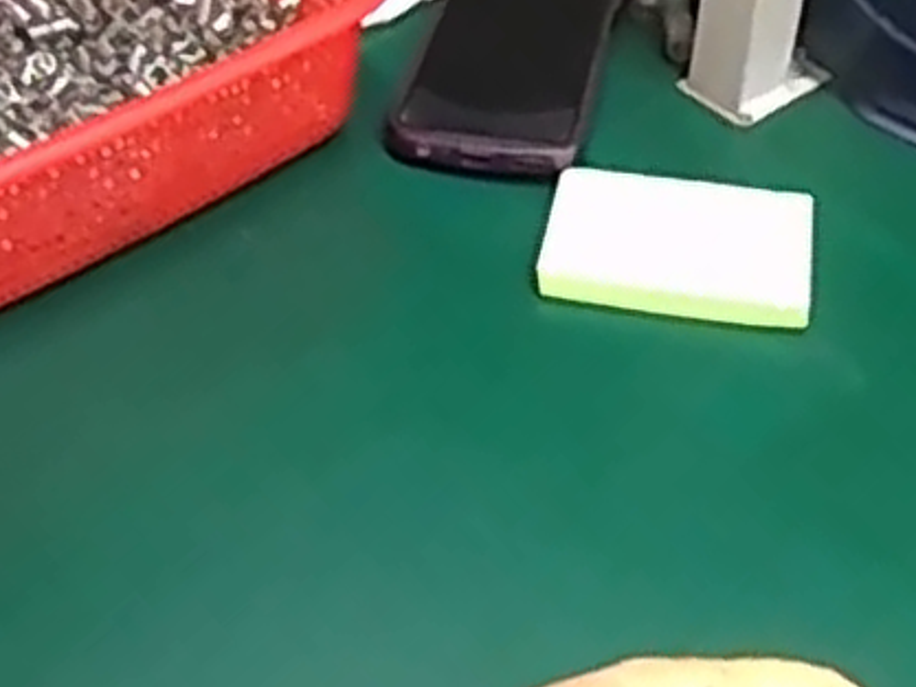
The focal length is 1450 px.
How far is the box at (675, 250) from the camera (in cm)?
52.9
